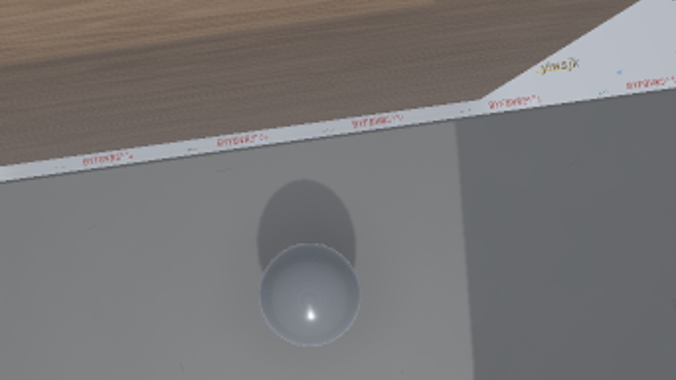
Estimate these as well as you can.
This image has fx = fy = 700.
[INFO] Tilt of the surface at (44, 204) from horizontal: 0 deg
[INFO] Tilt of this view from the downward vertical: 2 deg
